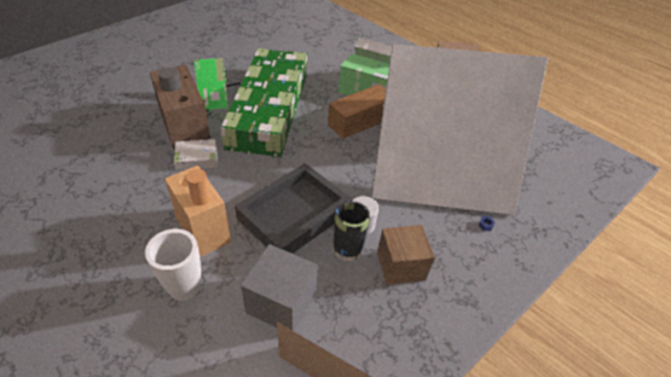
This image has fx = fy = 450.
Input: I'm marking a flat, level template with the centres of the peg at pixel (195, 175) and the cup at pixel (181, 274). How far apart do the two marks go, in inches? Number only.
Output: 3
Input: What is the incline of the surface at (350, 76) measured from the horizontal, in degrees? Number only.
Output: 90
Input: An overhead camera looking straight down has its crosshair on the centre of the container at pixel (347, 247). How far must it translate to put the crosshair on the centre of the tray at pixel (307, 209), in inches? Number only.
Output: 3
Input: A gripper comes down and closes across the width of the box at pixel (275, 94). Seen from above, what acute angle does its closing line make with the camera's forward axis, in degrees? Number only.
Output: 83
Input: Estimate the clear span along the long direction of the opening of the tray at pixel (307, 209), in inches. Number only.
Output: 4
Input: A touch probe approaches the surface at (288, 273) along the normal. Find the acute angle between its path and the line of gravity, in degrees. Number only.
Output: 0
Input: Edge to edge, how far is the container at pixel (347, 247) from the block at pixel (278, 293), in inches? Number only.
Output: 2
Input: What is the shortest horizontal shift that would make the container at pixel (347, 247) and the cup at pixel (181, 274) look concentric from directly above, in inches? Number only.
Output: 7
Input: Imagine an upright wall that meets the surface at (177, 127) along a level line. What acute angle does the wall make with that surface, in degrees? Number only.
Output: 0
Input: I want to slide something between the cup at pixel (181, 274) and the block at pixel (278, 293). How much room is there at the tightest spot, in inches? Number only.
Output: 2
